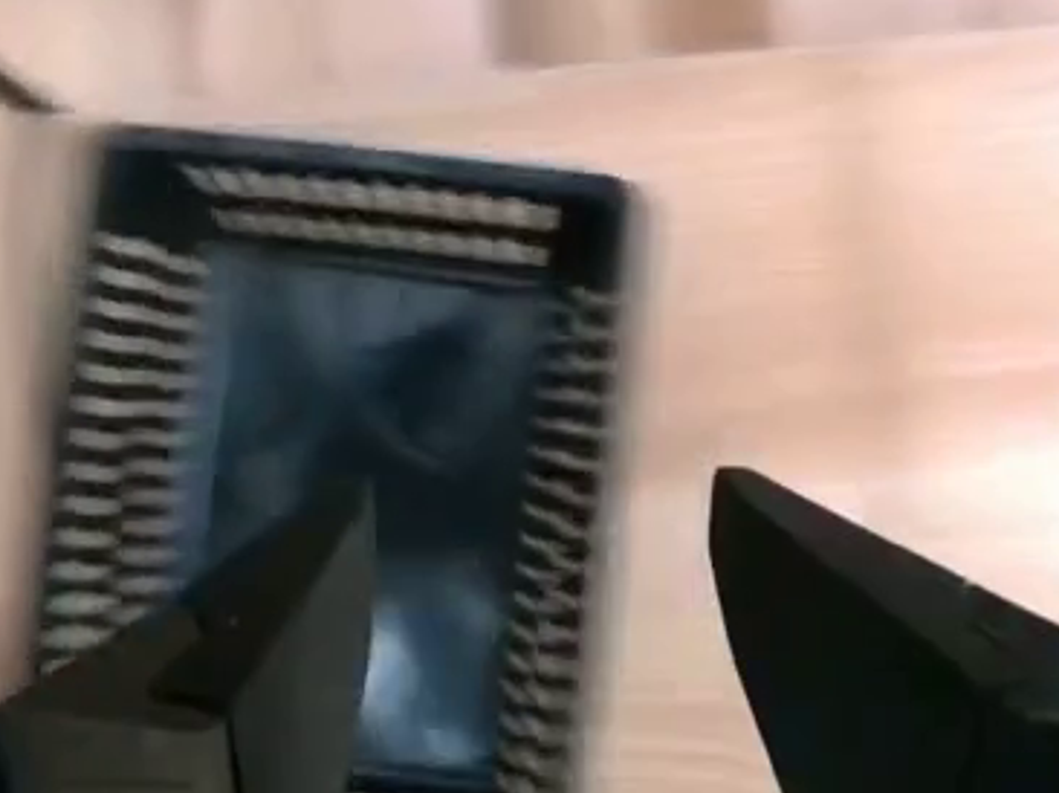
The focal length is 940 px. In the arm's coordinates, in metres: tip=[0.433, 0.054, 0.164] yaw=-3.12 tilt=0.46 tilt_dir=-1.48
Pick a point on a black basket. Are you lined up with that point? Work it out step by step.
Black basket: pixel (345, 328)
Spot straight below the gripper: (525, 474)
Gap right in the image ≈ -0.045 m
Gap up in the image ≈ 0.036 m
Image right, in the arm's axes = (cos(yaw), sin(yaw)) = (cos(-3.12), sin(-3.12)) = (-1.000, -0.022)
Image up, in the arm's axes = (-sin(yaw), cos(yaw)) = (0.022, -1.000)
Move = gap right × image right + gap up × image up = -0.045 × (-1.000, -0.022) + 0.036 × (0.022, -1.000) = (0.046, -0.035) m
Goal = tip + move = (0.433, 0.054) + (0.046, -0.035) = (0.479, 0.019) m
Length of the move = √(0.046² + (-0.035)²) = 0.058 m
Lined up (within 0.02 m)? 0.058 ≥ 0.02, so no
